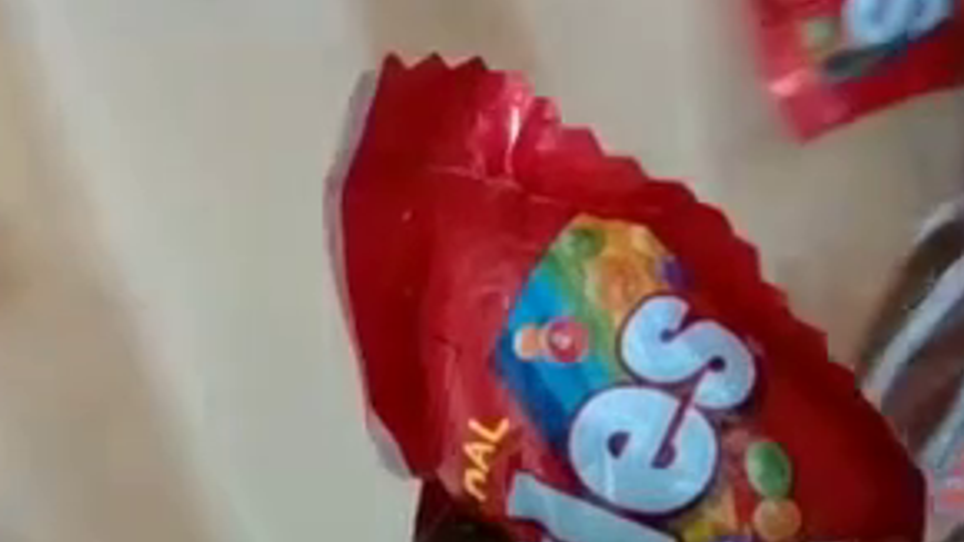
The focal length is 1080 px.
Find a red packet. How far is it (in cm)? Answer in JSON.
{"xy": [603, 387], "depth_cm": 8.6}
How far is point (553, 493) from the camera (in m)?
0.086
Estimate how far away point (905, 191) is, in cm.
17.0
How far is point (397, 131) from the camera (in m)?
0.093
